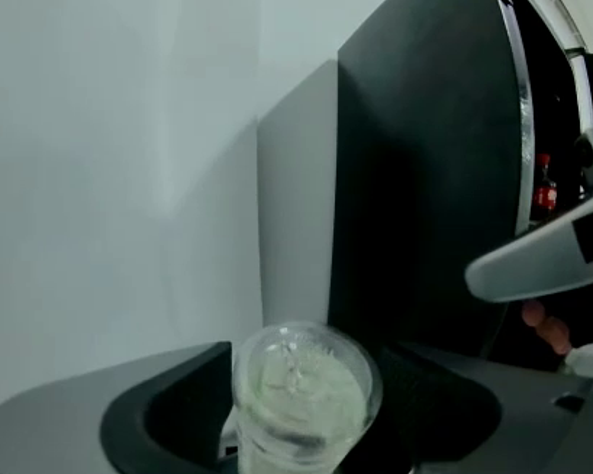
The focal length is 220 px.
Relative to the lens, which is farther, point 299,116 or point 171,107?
point 299,116

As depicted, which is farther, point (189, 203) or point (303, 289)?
point (303, 289)

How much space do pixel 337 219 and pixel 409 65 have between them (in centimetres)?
31.0

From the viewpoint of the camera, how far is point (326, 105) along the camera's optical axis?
419mm

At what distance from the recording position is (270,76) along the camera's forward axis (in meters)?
0.376

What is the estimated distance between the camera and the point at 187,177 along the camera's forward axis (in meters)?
0.320

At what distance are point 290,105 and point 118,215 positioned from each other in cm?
36.2

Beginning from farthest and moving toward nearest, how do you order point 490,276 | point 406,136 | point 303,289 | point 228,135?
point 303,289
point 228,135
point 406,136
point 490,276

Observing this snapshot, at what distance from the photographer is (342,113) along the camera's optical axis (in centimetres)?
40.6

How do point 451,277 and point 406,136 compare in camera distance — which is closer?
point 451,277

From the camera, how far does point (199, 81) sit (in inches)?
11.45

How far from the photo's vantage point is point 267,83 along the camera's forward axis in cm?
37.9

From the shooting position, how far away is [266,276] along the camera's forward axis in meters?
0.467

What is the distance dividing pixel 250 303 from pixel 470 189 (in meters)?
0.377

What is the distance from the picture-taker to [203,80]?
11.51 inches

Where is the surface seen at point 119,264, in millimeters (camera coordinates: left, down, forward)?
(205, 32, 214)

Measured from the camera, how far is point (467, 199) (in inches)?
7.15

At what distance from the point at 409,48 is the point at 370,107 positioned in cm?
11.5

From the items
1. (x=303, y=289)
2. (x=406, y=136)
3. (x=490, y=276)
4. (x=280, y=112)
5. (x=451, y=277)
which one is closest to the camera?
(x=490, y=276)

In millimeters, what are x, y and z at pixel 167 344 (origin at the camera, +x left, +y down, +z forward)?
(203, 169, 296)

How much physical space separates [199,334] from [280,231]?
10.22 inches

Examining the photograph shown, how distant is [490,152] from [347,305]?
0.370 metres

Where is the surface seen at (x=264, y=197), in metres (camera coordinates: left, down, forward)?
(0.064, -0.078, 0.431)
